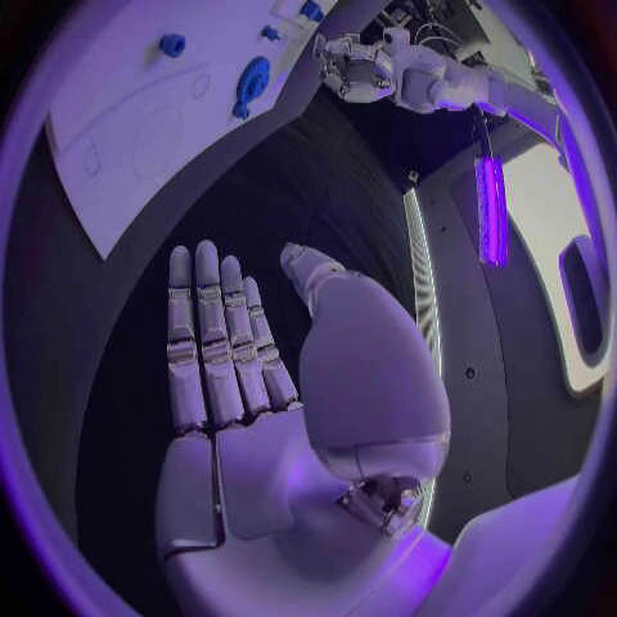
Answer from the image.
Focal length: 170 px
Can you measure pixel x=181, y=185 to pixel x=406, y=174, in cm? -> The distance is about 321.8 cm.
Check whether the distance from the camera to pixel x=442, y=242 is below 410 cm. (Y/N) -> Y
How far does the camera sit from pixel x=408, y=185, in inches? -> Roughly 94.7 in.
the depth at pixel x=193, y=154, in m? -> I'd say 0.167 m.
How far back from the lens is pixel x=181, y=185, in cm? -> 18.7 cm.
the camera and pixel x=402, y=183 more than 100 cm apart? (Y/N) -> Y
